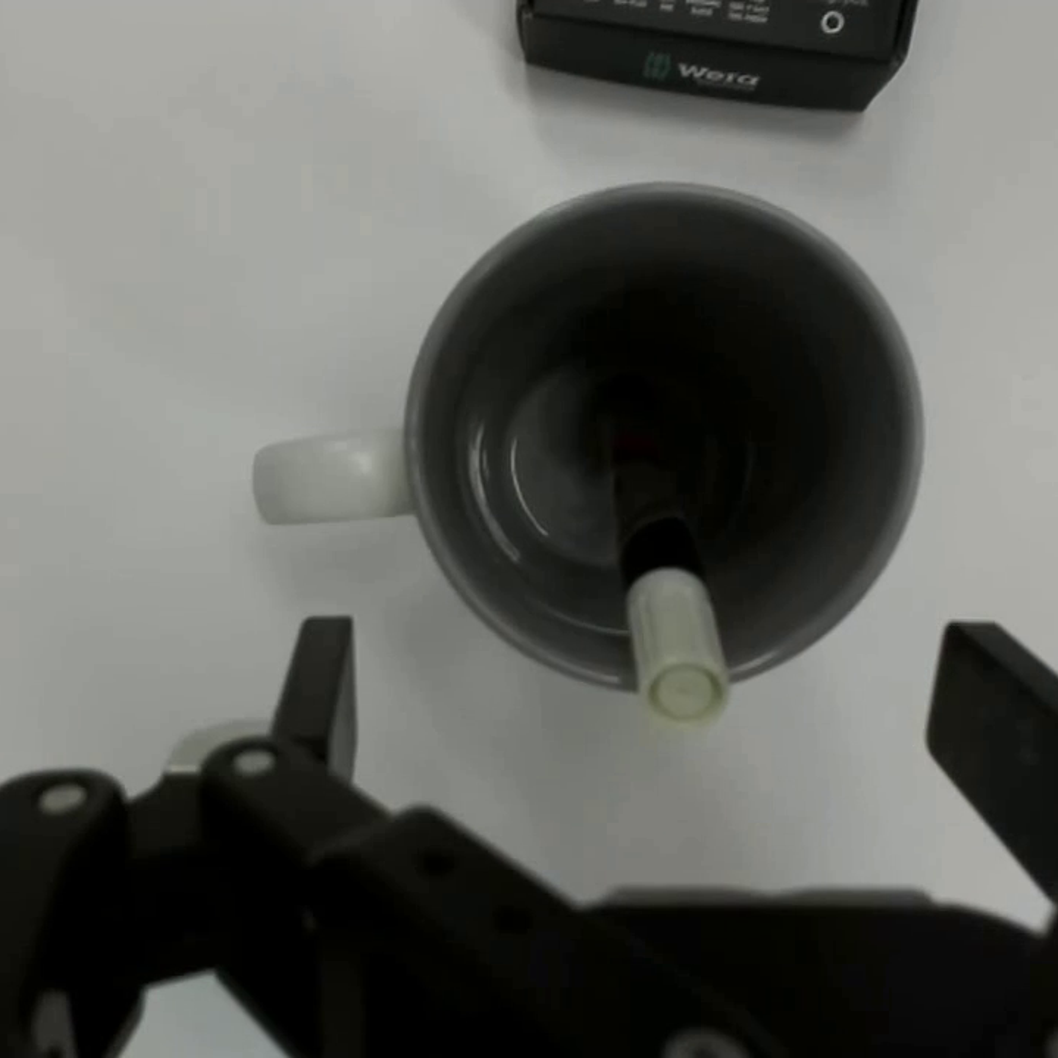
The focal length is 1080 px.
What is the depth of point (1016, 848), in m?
0.137
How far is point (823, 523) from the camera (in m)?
0.190
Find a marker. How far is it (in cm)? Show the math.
Pixel: (675, 625)
Edges: (620, 573), (701, 559)
Size in the image = √((701 − 620)² + (573 − 559)²) = 82 px
Real size ≈ 1.4 cm
Distance = focal length × real size ÷ size in the image = 1080 × 1.4 ÷ 82 = 18.4 cm
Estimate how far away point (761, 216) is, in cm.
17.5
